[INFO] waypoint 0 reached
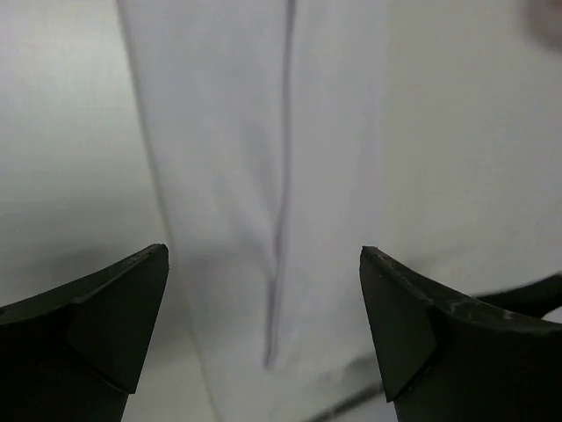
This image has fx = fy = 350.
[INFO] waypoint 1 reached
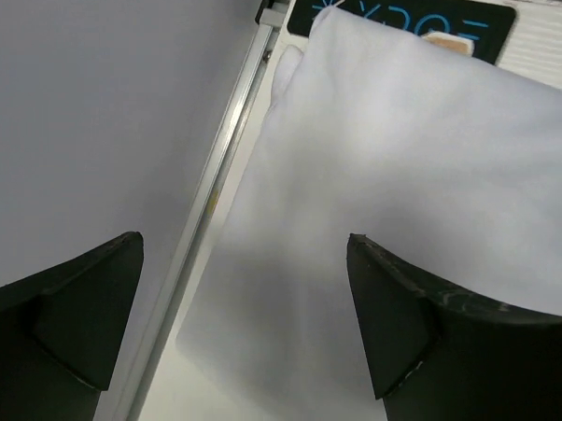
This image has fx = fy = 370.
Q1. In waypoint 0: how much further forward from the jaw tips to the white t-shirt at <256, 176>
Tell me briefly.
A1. Around 4.2 in forward.

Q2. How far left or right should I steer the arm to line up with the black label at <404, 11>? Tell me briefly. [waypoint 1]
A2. My estimate is 3.1 in right.

